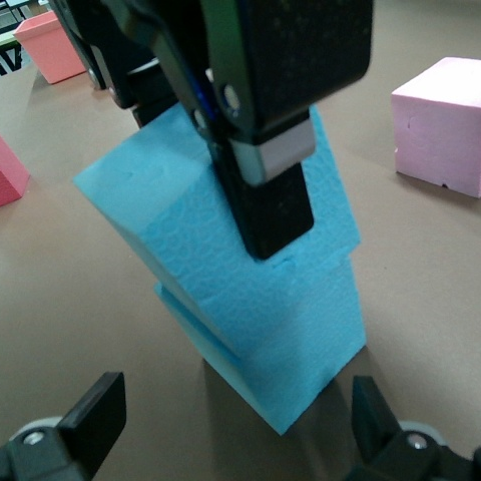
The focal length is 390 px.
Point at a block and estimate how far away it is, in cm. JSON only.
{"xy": [464, 114], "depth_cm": 22.1}
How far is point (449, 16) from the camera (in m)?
0.510
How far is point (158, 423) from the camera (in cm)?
18.8
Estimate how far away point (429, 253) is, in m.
0.224
